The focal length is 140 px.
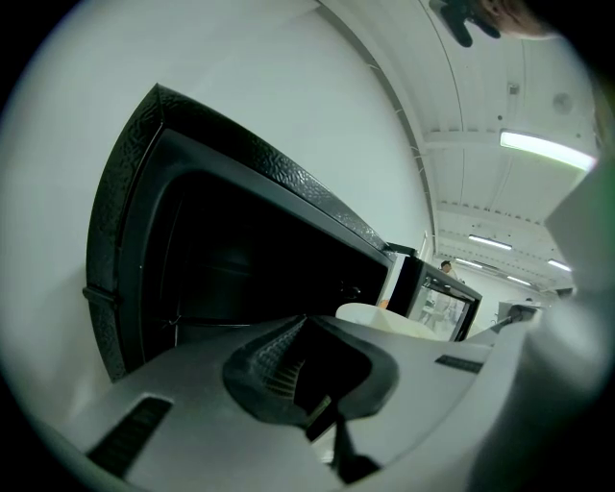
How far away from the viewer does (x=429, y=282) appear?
23.8 cm

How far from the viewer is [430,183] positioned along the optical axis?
73.83 inches

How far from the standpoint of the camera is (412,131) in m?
1.22

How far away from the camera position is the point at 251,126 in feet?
1.46

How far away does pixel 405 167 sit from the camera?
137.8 cm

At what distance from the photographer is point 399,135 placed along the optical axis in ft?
3.89

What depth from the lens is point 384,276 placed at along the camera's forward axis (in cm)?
25.8

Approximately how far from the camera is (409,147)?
55.22 inches
